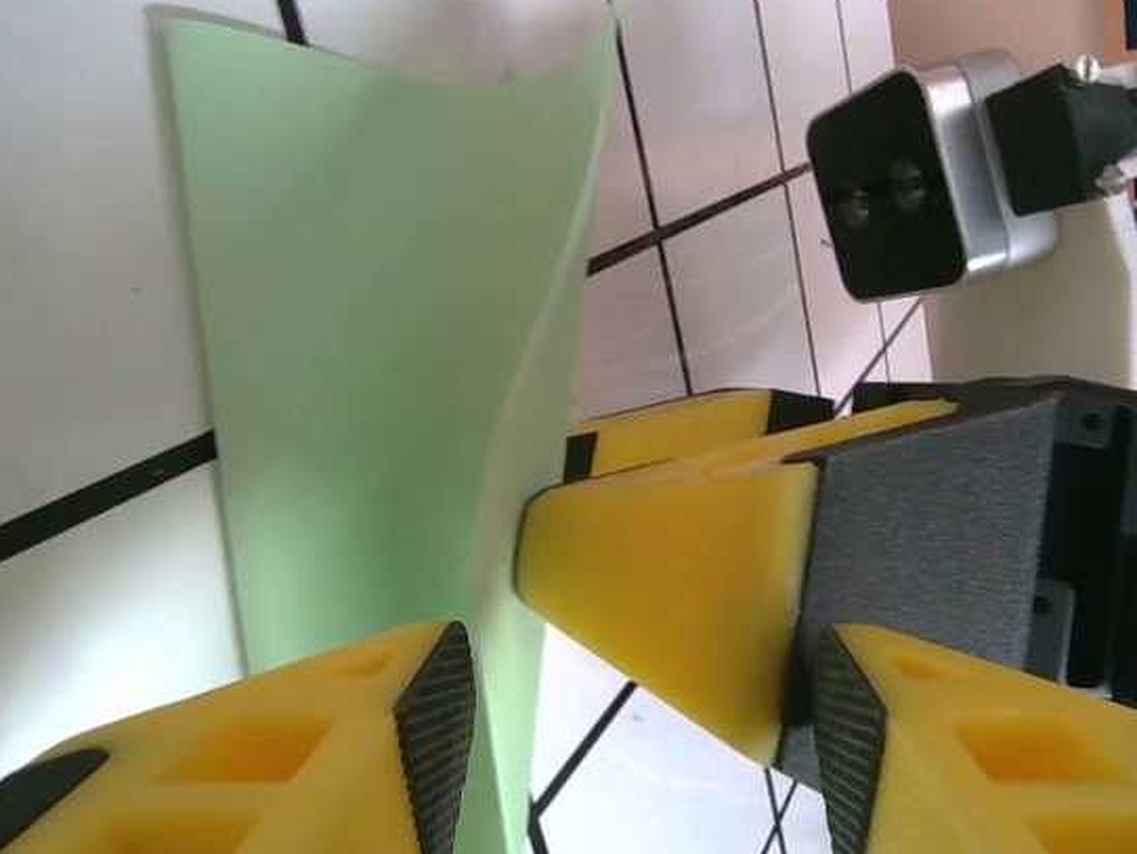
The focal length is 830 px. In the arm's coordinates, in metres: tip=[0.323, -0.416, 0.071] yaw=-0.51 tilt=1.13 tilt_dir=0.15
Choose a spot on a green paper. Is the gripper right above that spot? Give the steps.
Green paper: pixel (389, 227)
Where the gripper would land: (291, 611)
Offset right in the image: about 0.015 m
Offset up in the image: about 0.063 m
Image right, in the arm's axes = (cos(yaw), sin(yaw)) = (cos(-0.51), sin(-0.51)) = (0.873, -0.488)
Image up, in the arm's axes = (-sin(yaw), cos(yaw)) = (0.488, 0.873)
Move = offset right * image right + offset up * image up = 0.015 * (0.873, -0.488) + 0.063 * (0.488, 0.873) = (0.044, 0.048) m
Target = tip + move = (0.323, -0.416) + (0.044, 0.048) = (0.367, -0.368) m
Length of the move = sqrt(0.044^2 + 0.048^2) = 0.065 m
Lined up (within 0.02 m)? 0.065 >= 0.02, so no
